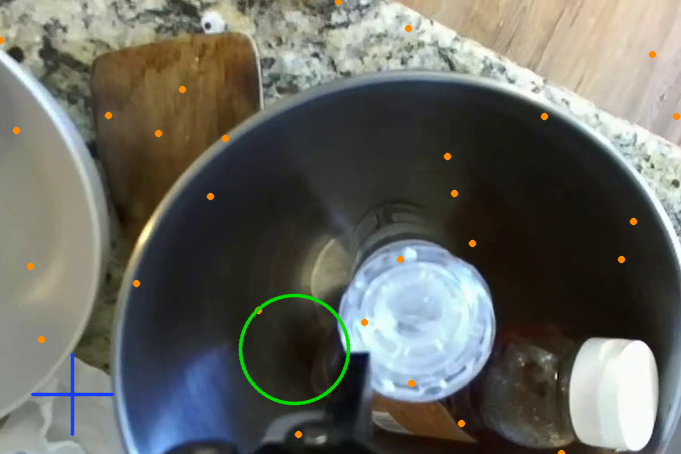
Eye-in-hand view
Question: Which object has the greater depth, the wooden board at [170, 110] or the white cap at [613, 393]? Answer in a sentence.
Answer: The wooden board is the more distant one.

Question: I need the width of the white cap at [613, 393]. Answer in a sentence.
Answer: It's about 3.4 cm across.

